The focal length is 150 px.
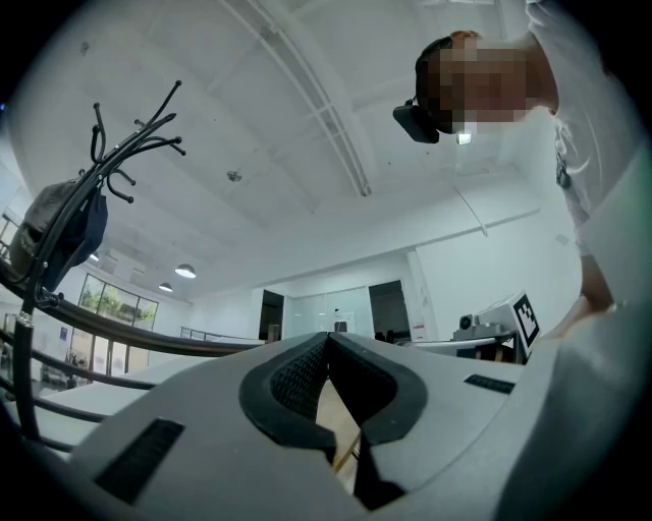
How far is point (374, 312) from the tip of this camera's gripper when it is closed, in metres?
4.543

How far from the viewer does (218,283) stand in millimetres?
4253

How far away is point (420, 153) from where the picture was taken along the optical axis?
7.095ft

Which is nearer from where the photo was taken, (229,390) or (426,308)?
(229,390)

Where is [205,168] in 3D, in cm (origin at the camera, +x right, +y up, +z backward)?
(-232.9, 175.0, -224.3)

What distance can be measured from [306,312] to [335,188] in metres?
3.743

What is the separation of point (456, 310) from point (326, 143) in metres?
3.143

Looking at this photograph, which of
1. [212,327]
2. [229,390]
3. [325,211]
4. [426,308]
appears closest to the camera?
[229,390]

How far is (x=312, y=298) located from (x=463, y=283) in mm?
4077

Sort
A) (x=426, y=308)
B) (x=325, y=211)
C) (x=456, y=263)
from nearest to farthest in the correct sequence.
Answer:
(x=456, y=263) < (x=426, y=308) < (x=325, y=211)

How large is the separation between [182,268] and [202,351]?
3.743 meters

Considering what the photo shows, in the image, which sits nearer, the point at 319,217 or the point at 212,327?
the point at 319,217

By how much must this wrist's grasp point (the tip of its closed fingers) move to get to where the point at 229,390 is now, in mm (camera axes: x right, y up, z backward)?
(-47, 1, 66)

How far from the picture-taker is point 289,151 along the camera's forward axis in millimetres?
2289

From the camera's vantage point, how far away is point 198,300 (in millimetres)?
4994

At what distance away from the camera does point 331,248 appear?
2.814 m

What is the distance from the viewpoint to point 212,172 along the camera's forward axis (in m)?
2.359

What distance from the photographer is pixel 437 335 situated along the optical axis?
1584 millimetres

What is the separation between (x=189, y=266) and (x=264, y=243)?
203.9cm

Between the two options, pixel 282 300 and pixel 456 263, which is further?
pixel 282 300

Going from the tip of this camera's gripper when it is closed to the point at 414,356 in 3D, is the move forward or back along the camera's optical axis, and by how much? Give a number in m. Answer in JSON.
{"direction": "back", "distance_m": 0.048}

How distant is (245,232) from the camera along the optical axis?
400.0 cm

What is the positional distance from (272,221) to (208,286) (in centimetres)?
337.8

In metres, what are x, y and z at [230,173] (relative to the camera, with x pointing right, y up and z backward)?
(-1.331, 1.195, -1.773)

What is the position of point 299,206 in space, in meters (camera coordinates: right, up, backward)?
(-0.638, 1.230, -3.408)

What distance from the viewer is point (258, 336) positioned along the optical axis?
3.549 meters

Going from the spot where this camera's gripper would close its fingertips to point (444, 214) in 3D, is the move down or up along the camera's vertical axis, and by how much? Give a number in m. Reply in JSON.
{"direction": "up", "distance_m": 0.774}
